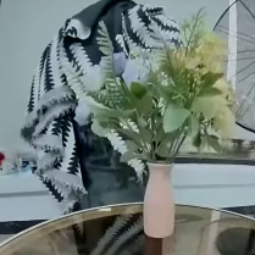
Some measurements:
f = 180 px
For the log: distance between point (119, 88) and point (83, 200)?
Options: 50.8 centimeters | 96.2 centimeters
50.8 centimeters
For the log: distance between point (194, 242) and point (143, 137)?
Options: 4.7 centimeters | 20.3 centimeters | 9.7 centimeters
20.3 centimeters
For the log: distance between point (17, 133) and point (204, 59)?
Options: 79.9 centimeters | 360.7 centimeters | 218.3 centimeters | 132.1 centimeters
132.1 centimeters
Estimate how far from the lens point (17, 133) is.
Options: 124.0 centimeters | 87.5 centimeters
124.0 centimeters
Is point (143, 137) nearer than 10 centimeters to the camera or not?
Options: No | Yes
No
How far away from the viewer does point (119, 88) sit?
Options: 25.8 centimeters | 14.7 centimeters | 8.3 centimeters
25.8 centimeters
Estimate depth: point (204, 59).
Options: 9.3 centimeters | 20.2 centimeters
20.2 centimeters
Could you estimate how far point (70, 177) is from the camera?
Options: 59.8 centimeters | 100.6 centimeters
59.8 centimeters
